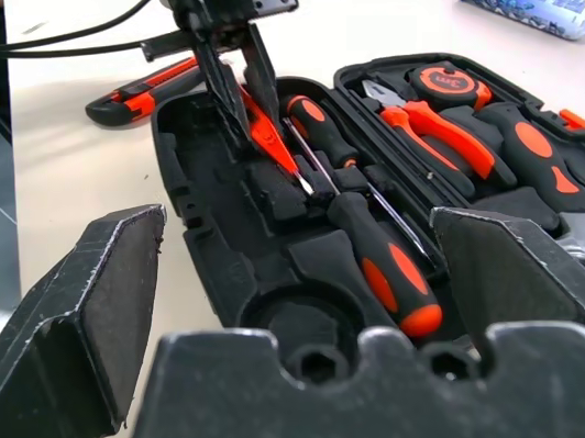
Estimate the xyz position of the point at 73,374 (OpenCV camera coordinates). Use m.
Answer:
(-0.031, 0.022, 0.061)

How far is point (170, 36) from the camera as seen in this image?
28.9 centimetres

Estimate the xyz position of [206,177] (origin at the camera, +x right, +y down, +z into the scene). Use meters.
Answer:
(-0.057, -0.028, 0.283)

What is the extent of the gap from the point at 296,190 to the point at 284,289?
7.1 centimetres

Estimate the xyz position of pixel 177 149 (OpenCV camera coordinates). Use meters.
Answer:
(-0.080, -0.048, 0.297)

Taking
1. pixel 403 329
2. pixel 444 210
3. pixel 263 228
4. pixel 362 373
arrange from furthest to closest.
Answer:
pixel 263 228
pixel 403 329
pixel 444 210
pixel 362 373

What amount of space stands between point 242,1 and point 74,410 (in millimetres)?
263

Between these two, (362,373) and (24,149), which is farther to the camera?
(24,149)

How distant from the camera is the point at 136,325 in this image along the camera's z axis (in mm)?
77

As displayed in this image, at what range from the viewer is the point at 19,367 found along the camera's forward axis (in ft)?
0.176

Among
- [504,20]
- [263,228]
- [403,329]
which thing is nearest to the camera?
[403,329]

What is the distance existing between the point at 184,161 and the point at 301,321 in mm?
143

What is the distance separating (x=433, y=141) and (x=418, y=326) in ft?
0.514

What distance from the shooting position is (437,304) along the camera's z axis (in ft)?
0.692

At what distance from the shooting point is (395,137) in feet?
0.975

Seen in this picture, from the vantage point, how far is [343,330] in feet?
0.672

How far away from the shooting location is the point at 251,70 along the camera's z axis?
29.5cm

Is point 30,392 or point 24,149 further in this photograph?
point 24,149

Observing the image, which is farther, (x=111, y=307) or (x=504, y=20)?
(x=504, y=20)

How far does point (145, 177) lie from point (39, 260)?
0.088m

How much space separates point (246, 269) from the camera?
21.8 cm

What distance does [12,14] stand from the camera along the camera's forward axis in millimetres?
480

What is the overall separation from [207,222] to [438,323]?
0.126m
